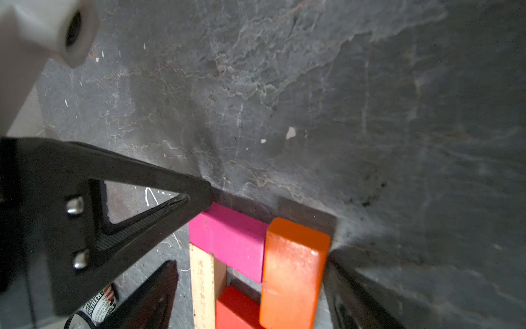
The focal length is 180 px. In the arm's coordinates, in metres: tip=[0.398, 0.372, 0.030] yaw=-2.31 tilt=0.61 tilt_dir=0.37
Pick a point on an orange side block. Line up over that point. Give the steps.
Orange side block: pixel (293, 264)
Where the gripper would land: (260, 263)
Offset right in the image ~ 0.019 m
Offset up in the image ~ 0.006 m
Image right, in the arm's axes = (cos(yaw), sin(yaw)) = (cos(-2.31), sin(-2.31)) = (-0.674, -0.739)
Image up, in the arm's axes = (-sin(yaw), cos(yaw)) = (0.739, -0.674)
Move = offset right * image right + offset up * image up = 0.019 * (-0.674, -0.739) + 0.006 * (0.739, -0.674) = (-0.008, -0.018) m
Target = tip + move = (0.398, 0.372) + (-0.008, -0.018) = (0.390, 0.354) m
Distance to move = sqrt((-0.008)**2 + (-0.018)**2) = 0.01970 m
Lined up to begin with (within 0.02 m)? 0.01970 < 0.02, so yes
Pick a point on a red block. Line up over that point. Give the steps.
Red block: pixel (236, 307)
Where the gripper would land: (260, 263)
Offset right in the image ~ -0.021 m
Offset up in the image ~ -0.046 m
Image right, in the arm's axes = (cos(yaw), sin(yaw)) = (cos(-2.31), sin(-2.31)) = (-0.674, -0.739)
Image up, in the arm's axes = (-sin(yaw), cos(yaw)) = (0.739, -0.674)
Move = offset right * image right + offset up * image up = -0.021 * (-0.674, -0.739) + (-0.046) * (0.739, -0.674) = (-0.020, 0.047) m
Target = tip + move = (0.398, 0.372) + (-0.020, 0.047) = (0.378, 0.419) m
Distance to move = sqrt((-0.020)**2 + 0.047**2) = 0.051 m
Lined up to begin with (within 0.02 m)? 0.051 >= 0.02, so no
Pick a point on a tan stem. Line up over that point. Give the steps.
Tan stem: pixel (200, 285)
Where the gripper would land: (260, 263)
Offset right in the image ~ -0.051 m
Offset up in the image ~ -0.041 m
Image right, in the arm's axes = (cos(yaw), sin(yaw)) = (cos(-2.31), sin(-2.31)) = (-0.674, -0.739)
Image up, in the arm's axes = (-sin(yaw), cos(yaw)) = (0.739, -0.674)
Move = offset right * image right + offset up * image up = -0.051 * (-0.674, -0.739) + (-0.041) * (0.739, -0.674) = (0.004, 0.065) m
Target = tip + move = (0.398, 0.372) + (0.004, 0.065) = (0.402, 0.437) m
Distance to move = sqrt(0.004**2 + 0.065**2) = 0.065 m
Lined up to begin with (within 0.02 m)? 0.065 >= 0.02, so no
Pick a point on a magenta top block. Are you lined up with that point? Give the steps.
Magenta top block: pixel (227, 236)
Where the gripper would land: (260, 263)
Offset right in the image ~ -0.022 m
Offset up in the image ~ 0.007 m
Image right, in the arm's axes = (cos(yaw), sin(yaw)) = (cos(-2.31), sin(-2.31)) = (-0.674, -0.739)
Image up, in the arm's axes = (-sin(yaw), cos(yaw)) = (0.739, -0.674)
Move = offset right * image right + offset up * image up = -0.022 * (-0.674, -0.739) + 0.007 * (0.739, -0.674) = (0.020, 0.012) m
Target = tip + move = (0.398, 0.372) + (0.020, 0.012) = (0.418, 0.384) m
Distance to move = sqrt(0.020**2 + 0.012**2) = 0.023 m
Lined up (within 0.02 m)? 0.023 >= 0.02, so no
